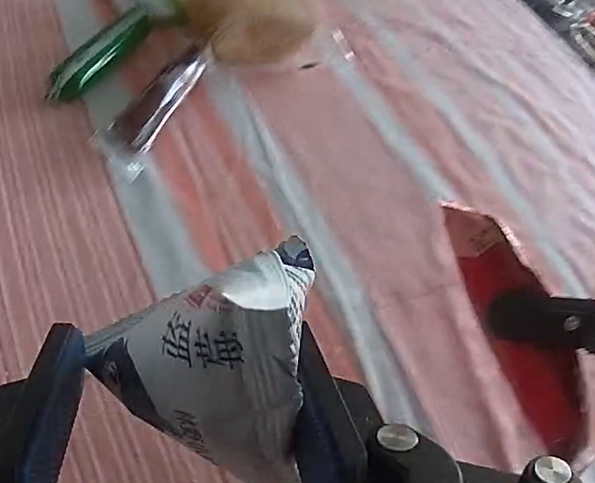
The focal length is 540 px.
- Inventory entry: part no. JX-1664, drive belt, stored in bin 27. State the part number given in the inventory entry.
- JX-1664
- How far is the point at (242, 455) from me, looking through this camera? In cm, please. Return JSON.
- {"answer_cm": 10.1}
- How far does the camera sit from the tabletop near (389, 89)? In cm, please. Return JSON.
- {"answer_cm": 41.1}
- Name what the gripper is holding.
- A silver-white snack packet
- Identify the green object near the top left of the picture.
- A shiny green wrapped packet
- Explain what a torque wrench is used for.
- A torque wrench is used to tighten bolts or nuts to a specific torque.
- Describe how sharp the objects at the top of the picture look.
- Blurry
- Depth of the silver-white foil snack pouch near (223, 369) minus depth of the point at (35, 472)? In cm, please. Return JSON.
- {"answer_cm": 2.6}
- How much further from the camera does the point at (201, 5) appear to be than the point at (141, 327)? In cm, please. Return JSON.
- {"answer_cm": 22.2}
